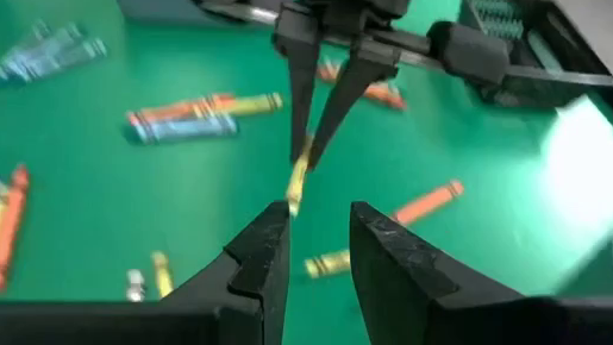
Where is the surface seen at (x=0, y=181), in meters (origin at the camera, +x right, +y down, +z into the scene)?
(-0.219, 0.006, 0.266)

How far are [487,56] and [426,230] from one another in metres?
0.135

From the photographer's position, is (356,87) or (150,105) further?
(150,105)

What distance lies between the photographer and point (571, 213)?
1.055ft

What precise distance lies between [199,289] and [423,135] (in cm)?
32.2

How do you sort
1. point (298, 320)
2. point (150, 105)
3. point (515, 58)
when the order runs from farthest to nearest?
point (515, 58) → point (150, 105) → point (298, 320)

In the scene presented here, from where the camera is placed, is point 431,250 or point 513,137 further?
point 513,137

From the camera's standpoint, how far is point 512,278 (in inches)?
10.94

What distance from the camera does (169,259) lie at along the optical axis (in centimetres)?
25.3

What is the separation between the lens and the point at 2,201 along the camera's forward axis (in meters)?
0.253

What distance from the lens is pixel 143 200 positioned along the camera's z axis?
27.6cm

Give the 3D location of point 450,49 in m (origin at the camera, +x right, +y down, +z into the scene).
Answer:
(0.077, -0.066, 0.207)

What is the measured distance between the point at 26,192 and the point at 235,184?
0.483ft

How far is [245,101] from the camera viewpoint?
344 mm

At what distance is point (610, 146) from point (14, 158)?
520mm

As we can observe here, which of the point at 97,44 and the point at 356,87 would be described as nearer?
the point at 356,87

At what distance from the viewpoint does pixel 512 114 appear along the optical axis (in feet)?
1.275

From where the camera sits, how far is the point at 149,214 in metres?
0.269

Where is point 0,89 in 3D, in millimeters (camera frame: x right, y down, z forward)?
(-266, -72, 321)

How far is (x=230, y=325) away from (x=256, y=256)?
0.122ft

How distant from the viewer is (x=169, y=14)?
1.289 feet

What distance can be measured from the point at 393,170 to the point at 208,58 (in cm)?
21.2

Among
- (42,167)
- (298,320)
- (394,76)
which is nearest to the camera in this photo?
(394,76)
